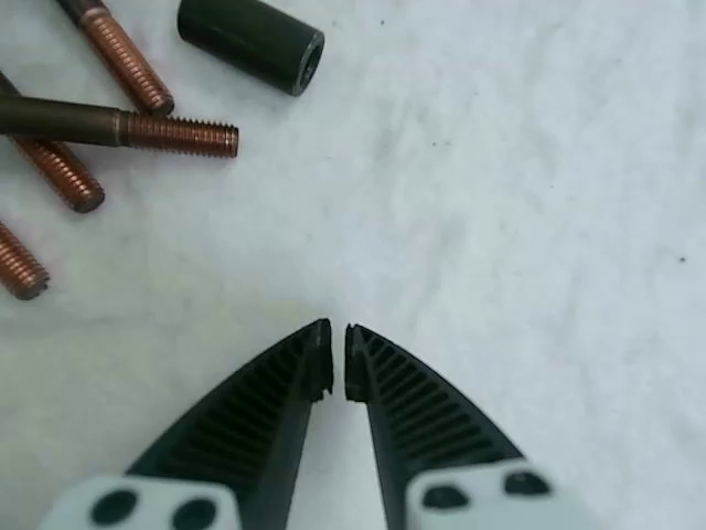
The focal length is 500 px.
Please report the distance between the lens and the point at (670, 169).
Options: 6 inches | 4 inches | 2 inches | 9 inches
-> 6 inches
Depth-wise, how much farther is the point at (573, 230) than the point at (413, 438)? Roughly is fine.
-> 2 inches
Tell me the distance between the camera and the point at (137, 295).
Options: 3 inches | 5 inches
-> 5 inches
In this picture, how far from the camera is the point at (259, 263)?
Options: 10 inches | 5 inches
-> 5 inches
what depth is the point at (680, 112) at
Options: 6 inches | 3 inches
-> 6 inches
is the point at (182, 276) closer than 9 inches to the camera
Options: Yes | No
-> Yes
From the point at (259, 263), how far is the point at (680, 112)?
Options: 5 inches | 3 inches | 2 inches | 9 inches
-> 5 inches
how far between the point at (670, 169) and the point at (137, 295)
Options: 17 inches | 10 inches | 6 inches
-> 6 inches
